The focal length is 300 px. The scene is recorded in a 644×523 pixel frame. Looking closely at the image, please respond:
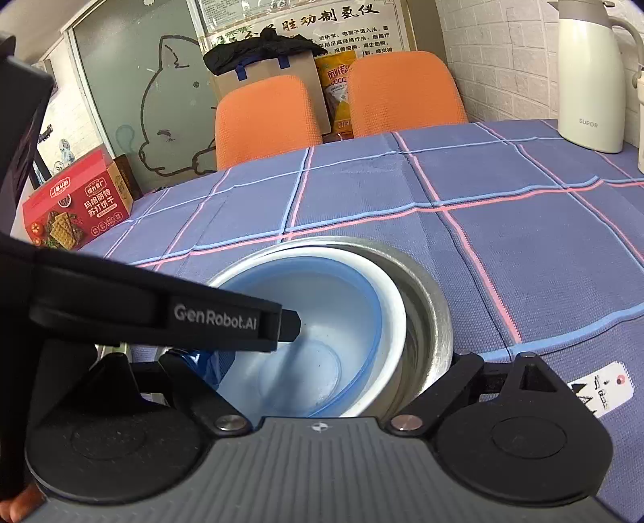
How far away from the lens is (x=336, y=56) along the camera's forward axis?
1076 millimetres

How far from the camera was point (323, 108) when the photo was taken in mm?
1089

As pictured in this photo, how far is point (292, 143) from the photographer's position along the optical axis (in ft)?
2.847

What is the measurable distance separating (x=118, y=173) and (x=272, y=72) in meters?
0.789

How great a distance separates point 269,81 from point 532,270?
3.029 ft

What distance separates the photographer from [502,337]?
0.463ft

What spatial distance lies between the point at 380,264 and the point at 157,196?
21.84 inches

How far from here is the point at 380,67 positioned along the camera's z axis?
0.787 metres

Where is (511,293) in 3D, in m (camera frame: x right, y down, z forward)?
(0.122, 0.020, 0.163)

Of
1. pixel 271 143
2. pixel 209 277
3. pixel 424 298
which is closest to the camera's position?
pixel 424 298

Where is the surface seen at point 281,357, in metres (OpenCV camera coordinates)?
(-0.021, 0.050, 0.153)

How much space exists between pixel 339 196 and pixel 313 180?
0.074 meters

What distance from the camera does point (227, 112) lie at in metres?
0.878

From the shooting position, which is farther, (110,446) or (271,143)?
(271,143)

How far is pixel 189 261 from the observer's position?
0.294 meters

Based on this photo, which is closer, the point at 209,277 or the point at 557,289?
the point at 557,289

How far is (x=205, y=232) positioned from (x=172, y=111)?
140.8 cm

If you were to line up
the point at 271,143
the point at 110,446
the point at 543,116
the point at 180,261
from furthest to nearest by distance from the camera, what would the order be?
1. the point at 271,143
2. the point at 543,116
3. the point at 180,261
4. the point at 110,446

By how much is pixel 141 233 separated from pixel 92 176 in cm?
19.6

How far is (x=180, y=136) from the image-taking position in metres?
1.412

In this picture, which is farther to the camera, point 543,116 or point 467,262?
point 543,116

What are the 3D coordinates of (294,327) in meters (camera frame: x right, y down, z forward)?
(-0.013, 0.032, 0.144)

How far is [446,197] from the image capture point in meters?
0.271
